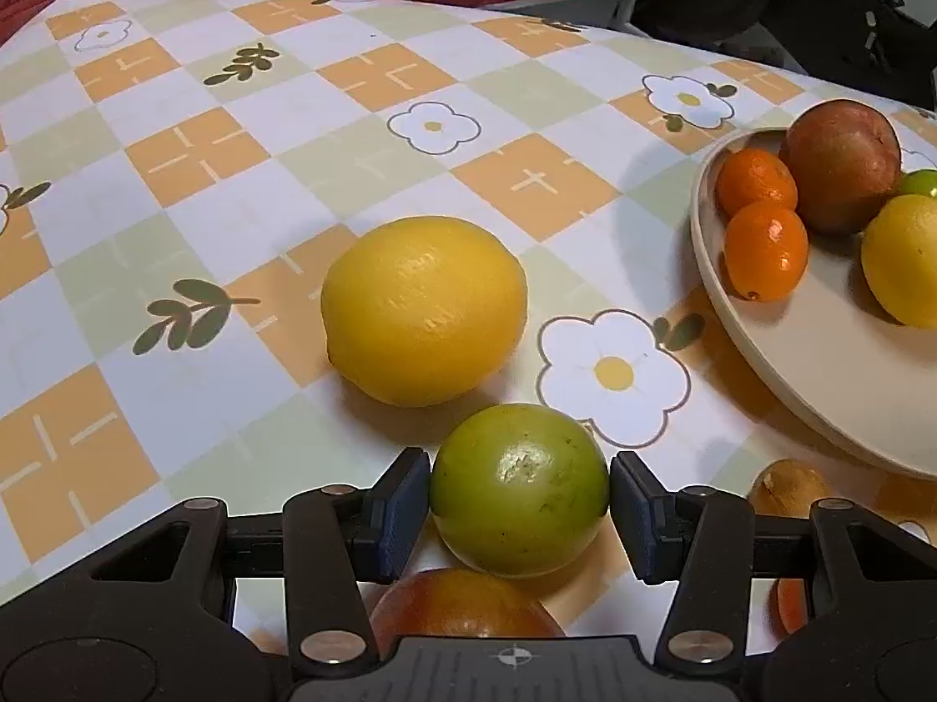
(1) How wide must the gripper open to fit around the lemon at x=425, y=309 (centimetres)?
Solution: 5.8 centimetres
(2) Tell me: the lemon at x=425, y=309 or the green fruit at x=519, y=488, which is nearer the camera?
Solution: The green fruit
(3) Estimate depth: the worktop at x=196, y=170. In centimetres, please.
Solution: 24.3 centimetres
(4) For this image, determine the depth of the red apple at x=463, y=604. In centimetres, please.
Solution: 11.3 centimetres
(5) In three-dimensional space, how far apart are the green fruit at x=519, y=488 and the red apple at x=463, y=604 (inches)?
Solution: 1.2 inches
